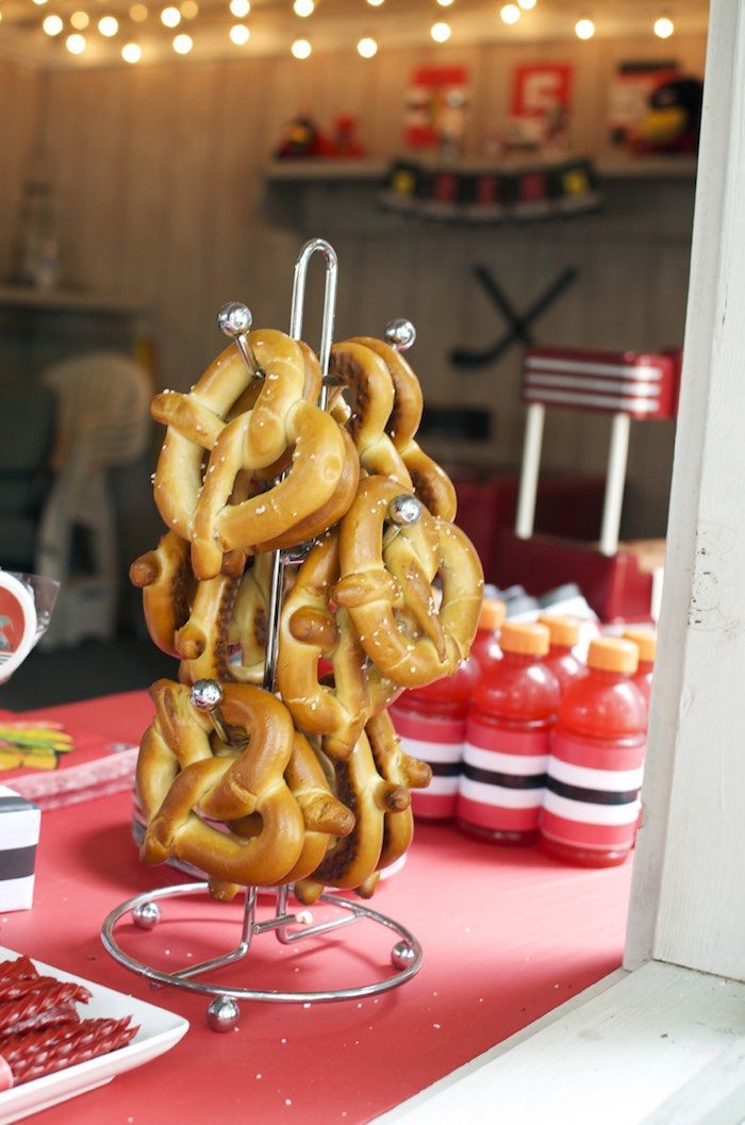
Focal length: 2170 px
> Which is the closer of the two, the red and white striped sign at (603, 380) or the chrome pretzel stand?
the chrome pretzel stand
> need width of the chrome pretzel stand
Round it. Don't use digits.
seven inches
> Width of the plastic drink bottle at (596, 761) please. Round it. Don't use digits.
two inches
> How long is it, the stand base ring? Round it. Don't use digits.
seven inches
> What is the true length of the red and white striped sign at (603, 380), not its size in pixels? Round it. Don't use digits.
eight inches
